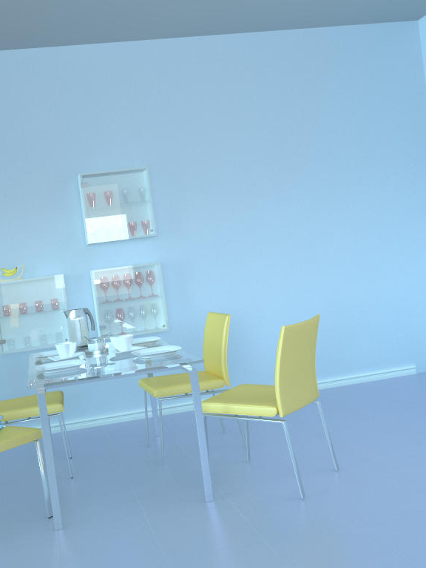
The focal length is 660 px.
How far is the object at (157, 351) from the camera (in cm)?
305.7
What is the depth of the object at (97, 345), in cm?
342.6
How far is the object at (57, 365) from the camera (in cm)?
297.8
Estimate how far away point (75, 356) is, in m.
3.264
